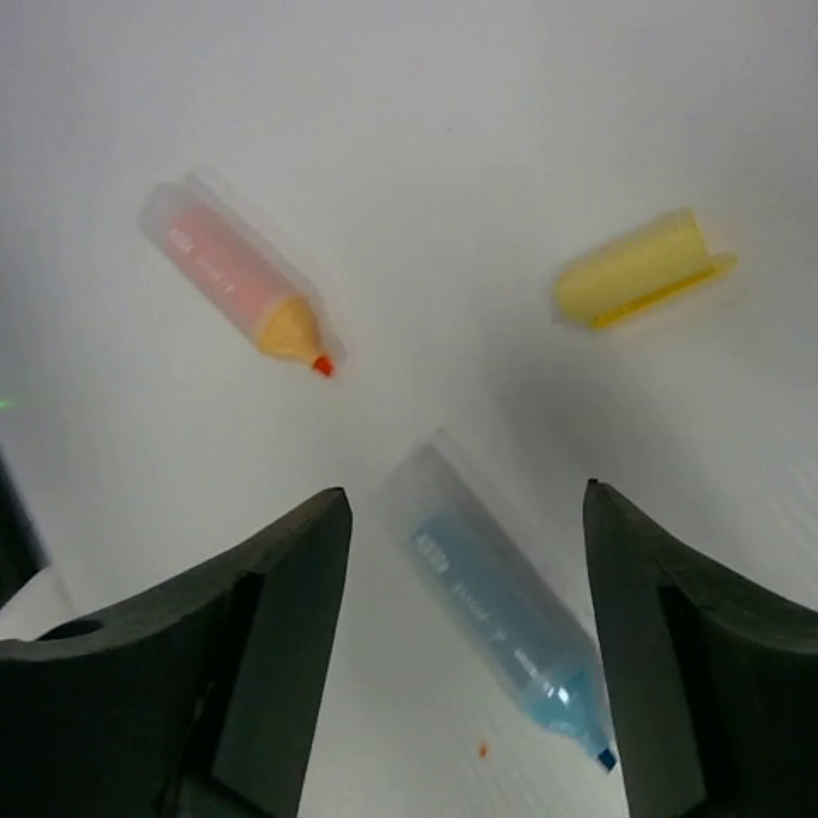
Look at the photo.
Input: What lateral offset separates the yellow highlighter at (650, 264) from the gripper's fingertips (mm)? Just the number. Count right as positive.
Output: +47
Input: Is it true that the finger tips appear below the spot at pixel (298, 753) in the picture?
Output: no
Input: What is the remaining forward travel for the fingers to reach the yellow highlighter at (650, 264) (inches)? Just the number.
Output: 2.3
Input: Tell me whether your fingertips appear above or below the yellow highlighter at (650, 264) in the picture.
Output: below
